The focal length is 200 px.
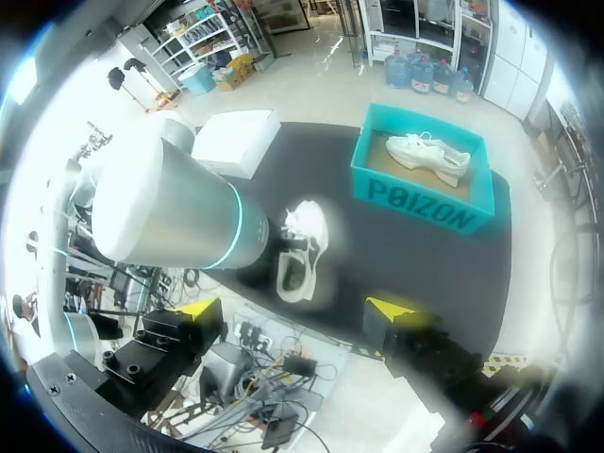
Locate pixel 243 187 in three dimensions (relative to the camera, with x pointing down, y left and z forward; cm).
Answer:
(-15.8, 19.4, 72.3)

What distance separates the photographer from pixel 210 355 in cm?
96.9

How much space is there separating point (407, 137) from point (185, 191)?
0.677 meters

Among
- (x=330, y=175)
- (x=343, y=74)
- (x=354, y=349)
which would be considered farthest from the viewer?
(x=343, y=74)

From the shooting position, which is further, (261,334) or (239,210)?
(261,334)

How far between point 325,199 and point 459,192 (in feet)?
1.511

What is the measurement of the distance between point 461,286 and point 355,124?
1658mm

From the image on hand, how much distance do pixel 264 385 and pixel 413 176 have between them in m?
1.360

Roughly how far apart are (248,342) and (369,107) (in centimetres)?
137.8

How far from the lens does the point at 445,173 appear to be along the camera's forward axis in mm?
476

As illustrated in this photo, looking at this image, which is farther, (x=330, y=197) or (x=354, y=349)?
(x=354, y=349)

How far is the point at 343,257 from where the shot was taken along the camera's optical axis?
1.773 ft

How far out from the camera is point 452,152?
0.449 m

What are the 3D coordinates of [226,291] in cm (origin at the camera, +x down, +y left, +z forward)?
(48.3, 54.3, 144.0)

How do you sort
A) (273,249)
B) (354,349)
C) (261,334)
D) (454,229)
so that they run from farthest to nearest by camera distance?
1. (261,334)
2. (354,349)
3. (454,229)
4. (273,249)

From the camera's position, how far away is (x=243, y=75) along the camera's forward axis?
2.485 metres

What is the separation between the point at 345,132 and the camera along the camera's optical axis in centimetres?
67.9

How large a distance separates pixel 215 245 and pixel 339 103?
7.050 feet

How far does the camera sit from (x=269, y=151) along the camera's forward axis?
0.747 meters

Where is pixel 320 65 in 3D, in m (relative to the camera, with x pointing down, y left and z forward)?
(-2.380, -0.361, 2.163)

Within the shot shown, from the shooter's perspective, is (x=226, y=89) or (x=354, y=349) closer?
(x=354, y=349)

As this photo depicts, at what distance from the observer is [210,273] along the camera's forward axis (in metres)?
0.647

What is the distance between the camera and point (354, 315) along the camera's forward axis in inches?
18.94
